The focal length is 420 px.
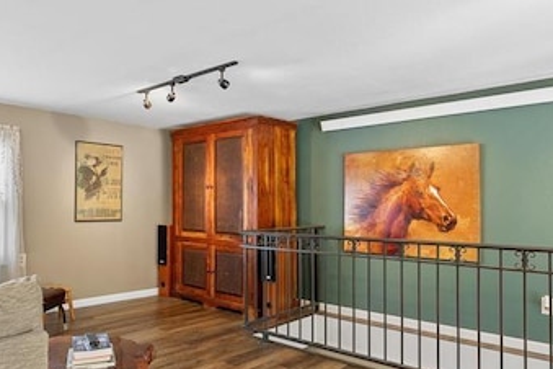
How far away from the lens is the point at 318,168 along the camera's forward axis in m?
5.31

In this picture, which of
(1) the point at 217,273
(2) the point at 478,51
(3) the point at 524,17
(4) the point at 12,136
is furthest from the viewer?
(1) the point at 217,273

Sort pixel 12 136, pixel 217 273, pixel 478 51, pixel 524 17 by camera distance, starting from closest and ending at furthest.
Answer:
pixel 524 17 → pixel 478 51 → pixel 12 136 → pixel 217 273

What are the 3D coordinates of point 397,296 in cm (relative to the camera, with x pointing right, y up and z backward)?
(125, -121, -465)

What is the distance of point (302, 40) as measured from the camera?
2.87 meters

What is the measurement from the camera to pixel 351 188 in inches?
196

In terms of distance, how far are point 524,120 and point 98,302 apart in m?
4.82

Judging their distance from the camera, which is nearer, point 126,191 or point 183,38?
point 183,38

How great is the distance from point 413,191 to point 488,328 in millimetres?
1464

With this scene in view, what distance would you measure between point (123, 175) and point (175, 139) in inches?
33.9

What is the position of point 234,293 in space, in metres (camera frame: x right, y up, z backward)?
(-0.52, -1.28, -4.83)

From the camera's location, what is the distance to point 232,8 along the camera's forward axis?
2387 millimetres

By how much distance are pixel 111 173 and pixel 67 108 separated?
0.99m

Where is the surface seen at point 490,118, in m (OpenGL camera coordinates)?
(1.91, 0.58, -4.26)

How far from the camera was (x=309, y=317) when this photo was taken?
16.2 feet

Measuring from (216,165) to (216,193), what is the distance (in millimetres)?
341

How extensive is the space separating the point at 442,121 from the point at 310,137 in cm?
151

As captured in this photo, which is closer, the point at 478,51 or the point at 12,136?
the point at 478,51

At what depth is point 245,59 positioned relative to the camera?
3.18 meters

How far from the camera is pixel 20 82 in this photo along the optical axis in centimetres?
349

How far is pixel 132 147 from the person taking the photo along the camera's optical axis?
5373 mm

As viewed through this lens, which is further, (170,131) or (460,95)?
(170,131)

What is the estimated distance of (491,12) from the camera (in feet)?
8.61
